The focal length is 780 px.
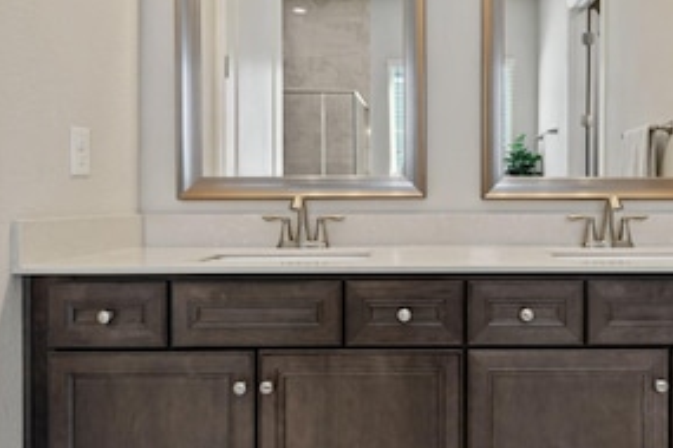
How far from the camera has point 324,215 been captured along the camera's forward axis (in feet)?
7.32

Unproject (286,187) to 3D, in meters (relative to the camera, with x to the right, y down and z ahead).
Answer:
(-0.13, -0.11, 2.26)

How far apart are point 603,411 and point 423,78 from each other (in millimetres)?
1053

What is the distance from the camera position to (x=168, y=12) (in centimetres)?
230

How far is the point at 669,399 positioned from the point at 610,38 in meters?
1.05

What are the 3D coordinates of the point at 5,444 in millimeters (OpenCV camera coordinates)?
(-650, 441, 1700)

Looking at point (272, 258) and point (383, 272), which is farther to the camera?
point (272, 258)

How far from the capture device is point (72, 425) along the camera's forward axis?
173cm

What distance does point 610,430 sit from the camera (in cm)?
161

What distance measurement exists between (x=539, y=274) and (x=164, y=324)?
2.62ft

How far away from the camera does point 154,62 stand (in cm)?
230

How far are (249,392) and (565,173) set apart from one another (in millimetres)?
1079

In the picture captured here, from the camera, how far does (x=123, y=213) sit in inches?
86.6

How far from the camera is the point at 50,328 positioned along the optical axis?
1738mm

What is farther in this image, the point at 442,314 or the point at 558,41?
the point at 558,41

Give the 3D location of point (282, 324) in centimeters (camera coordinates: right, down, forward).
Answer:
(-11, 21, 169)

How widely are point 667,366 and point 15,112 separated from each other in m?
1.45

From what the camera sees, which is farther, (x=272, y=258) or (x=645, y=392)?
(x=272, y=258)

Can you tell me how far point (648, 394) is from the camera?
159cm

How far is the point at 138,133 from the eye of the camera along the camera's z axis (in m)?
2.30

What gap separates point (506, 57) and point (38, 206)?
4.09ft
